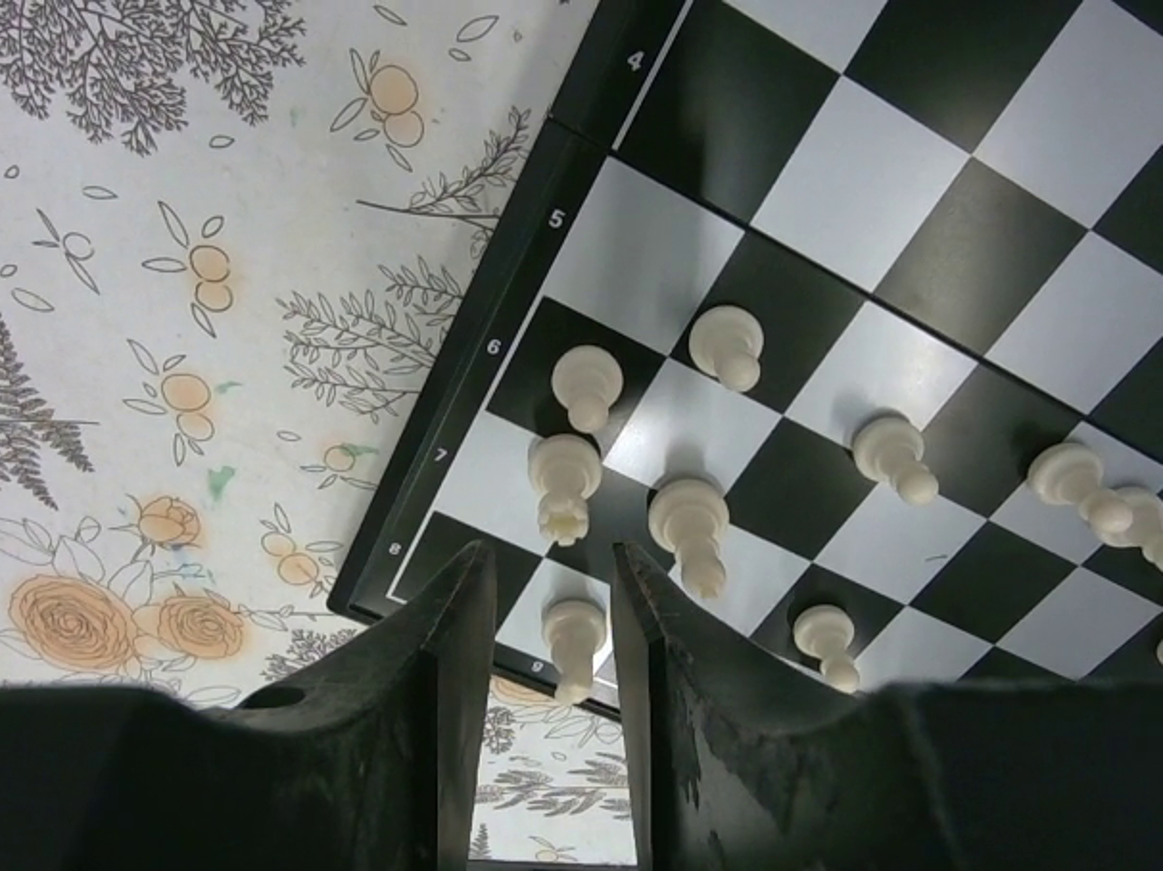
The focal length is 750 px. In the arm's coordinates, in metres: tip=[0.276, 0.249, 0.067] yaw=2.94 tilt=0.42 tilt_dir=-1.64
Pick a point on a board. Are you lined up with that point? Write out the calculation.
Board: pixel (922, 187)
Going straight down, the gripper lands at: (552, 528)
Offset right in the picture ≈ 0.074 m
Offset up in the picture ≈ 0.066 m
Picture right, in the arm's axes = (cos(yaw), sin(yaw)) = (cos(2.94), sin(2.94)) = (-0.980, 0.200)
Picture up, in the arm's axes = (-sin(yaw), cos(yaw)) = (-0.200, -0.980)
Move = offset right · picture right + offset up · picture up = 0.074 · (-0.980, 0.200) + 0.066 · (-0.200, -0.980) = (-0.086, -0.050) m
Target = tip + move = (0.276, 0.249) + (-0.086, -0.050) = (0.190, 0.199) m
Length of the move = √((-0.086)² + (-0.050)²) = 0.099 m
Lined up (within 0.02 m)? 0.099 ≥ 0.02, so no
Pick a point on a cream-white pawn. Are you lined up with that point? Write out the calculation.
Cream-white pawn: pixel (688, 517)
Going straight down, the gripper lands at: (552, 528)
Offset right in the picture ≈ 0.031 m
Offset up in the picture ≈ -0.007 m
Picture right, in the arm's axes = (cos(yaw), sin(yaw)) = (cos(2.94), sin(2.94)) = (-0.980, 0.200)
Picture up, in the arm's axes = (-sin(yaw), cos(yaw)) = (-0.200, -0.980)
Move = offset right · picture right + offset up · picture up = 0.031 · (-0.980, 0.200) + (-0.007) · (-0.200, -0.980) = (-0.029, 0.013) m
Target = tip + move = (0.276, 0.249) + (-0.029, 0.013) = (0.247, 0.262) m
Length of the move = √((-0.029)² + 0.013²) = 0.032 m
Lined up (within 0.02 m)? 0.032 ≥ 0.02, so no
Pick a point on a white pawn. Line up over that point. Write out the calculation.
White pawn: pixel (726, 336)
Going straight down, the gripper lands at: (552, 528)
Offset right in the picture ≈ 0.036 m
Offset up in the picture ≈ 0.037 m
Picture right, in the arm's axes = (cos(yaw), sin(yaw)) = (cos(2.94), sin(2.94)) = (-0.980, 0.200)
Picture up, in the arm's axes = (-sin(yaw), cos(yaw)) = (-0.200, -0.980)
Move = offset right · picture right + offset up · picture up = 0.036 · (-0.980, 0.200) + 0.037 · (-0.200, -0.980) = (-0.043, -0.029) m
Target = tip + move = (0.276, 0.249) + (-0.043, -0.029) = (0.233, 0.220) m
Length of the move = √((-0.043)² + (-0.029)²) = 0.052 m
Already lined up (within 0.02 m)? 0.052 ≥ 0.02, so no
